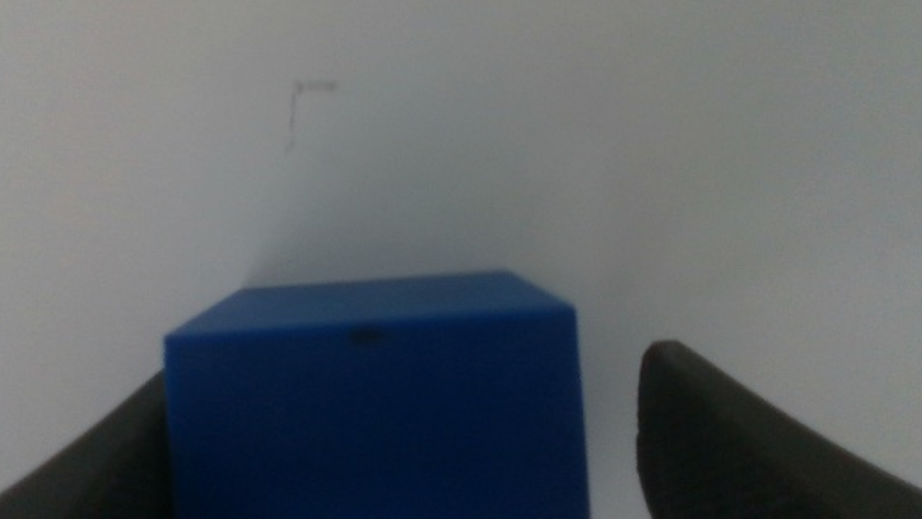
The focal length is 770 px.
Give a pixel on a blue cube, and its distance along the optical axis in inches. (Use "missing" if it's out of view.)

(x=378, y=402), 4 inches

